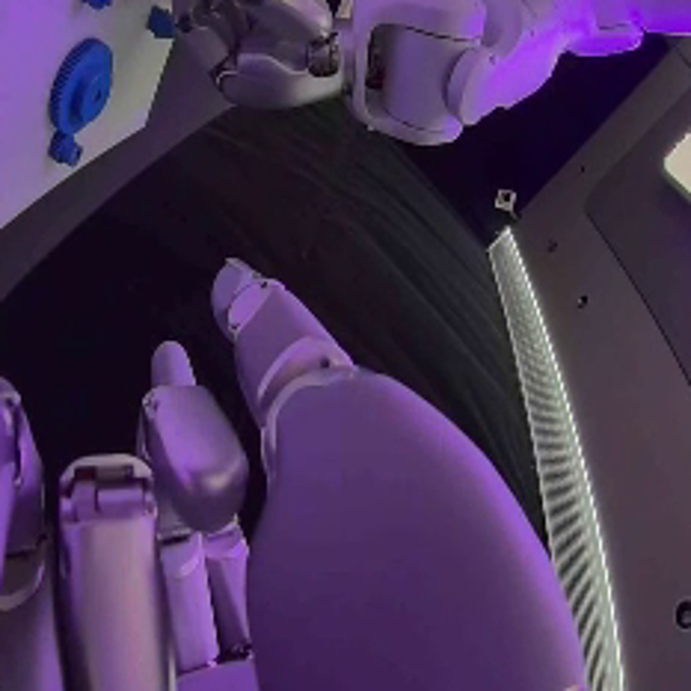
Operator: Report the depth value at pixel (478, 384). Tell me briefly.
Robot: From the viewpoint of this photo, pixel (478, 384) is 1.60 meters away.
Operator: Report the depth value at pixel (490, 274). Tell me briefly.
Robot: From the viewpoint of this photo, pixel (490, 274) is 2.69 meters away.
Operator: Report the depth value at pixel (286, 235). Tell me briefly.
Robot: From the viewpoint of this photo, pixel (286, 235) is 1.18 meters away.
